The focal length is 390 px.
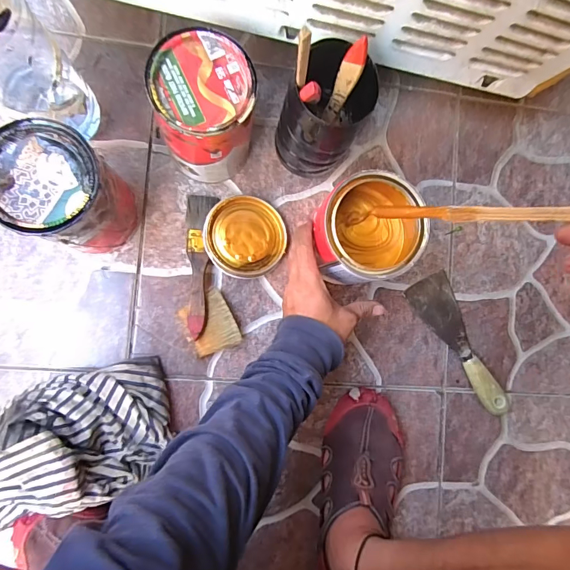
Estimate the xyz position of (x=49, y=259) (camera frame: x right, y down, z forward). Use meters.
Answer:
(-0.280, -0.031, 0.465)

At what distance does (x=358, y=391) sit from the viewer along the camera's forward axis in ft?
1.546

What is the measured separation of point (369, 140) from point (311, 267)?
232 mm

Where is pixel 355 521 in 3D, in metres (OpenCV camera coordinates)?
(0.076, 0.255, 0.422)

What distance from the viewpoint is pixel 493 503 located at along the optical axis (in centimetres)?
52.3

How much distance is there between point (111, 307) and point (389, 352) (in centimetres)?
35.0

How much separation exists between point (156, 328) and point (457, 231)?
1.354 ft

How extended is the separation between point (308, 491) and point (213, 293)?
10.71 inches

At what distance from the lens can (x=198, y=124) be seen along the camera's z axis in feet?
1.177

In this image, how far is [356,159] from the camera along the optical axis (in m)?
0.519

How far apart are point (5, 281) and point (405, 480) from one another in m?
0.545

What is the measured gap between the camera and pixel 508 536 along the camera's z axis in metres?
0.270

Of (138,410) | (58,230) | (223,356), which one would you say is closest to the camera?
(58,230)

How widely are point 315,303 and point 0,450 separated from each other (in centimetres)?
34.3

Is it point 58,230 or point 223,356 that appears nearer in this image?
point 58,230

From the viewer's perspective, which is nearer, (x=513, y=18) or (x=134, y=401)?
(x=513, y=18)

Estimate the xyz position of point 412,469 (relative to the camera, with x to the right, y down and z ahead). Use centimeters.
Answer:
(16.5, 23.9, 50.6)

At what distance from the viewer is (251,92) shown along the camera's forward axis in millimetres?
366

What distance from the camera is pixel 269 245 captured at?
485 mm

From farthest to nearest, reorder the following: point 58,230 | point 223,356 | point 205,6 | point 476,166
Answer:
point 476,166 > point 223,356 > point 205,6 > point 58,230

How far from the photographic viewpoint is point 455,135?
0.539 metres

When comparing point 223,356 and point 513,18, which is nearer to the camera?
point 513,18

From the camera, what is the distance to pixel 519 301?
0.538 meters
